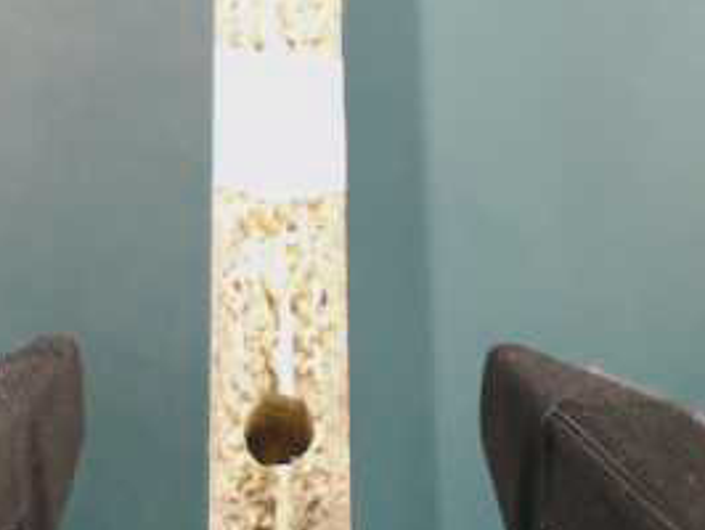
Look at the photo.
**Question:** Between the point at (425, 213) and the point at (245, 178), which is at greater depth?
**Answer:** The point at (425, 213).

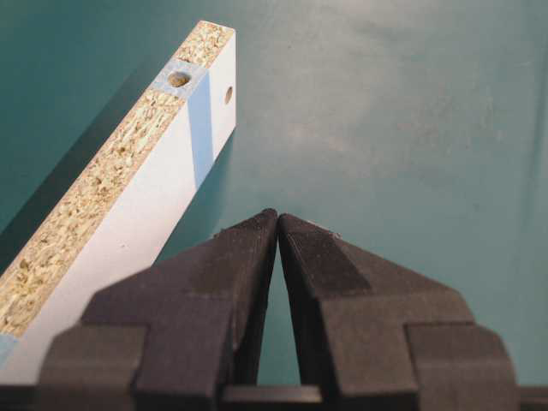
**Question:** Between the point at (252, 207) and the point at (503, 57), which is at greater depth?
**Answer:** The point at (503, 57).

